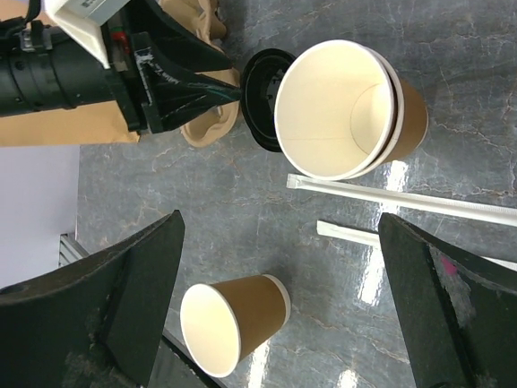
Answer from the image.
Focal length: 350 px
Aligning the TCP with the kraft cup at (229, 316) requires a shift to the left.
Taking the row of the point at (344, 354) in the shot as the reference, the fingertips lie above it.
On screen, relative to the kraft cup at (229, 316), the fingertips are higher.
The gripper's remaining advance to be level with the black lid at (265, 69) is 21 cm.
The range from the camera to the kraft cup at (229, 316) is 32 cm.
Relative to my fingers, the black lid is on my left.
